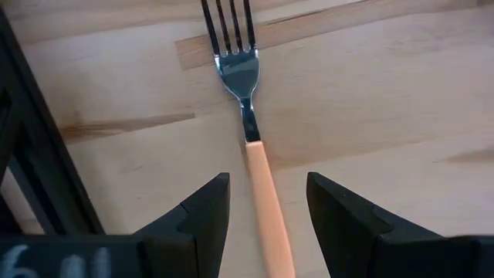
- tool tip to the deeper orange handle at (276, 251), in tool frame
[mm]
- That's 10 mm to the right, 83 mm down and 48 mm forward.
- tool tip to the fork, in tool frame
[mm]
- That's 17 mm to the left, 48 mm up and 54 mm forward.
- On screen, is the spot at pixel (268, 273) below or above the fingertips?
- The spot at pixel (268, 273) appears below the fingertips in the camera image.
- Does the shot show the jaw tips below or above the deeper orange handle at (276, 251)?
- The jaw tips appear above the deeper orange handle at (276, 251) in the shot.
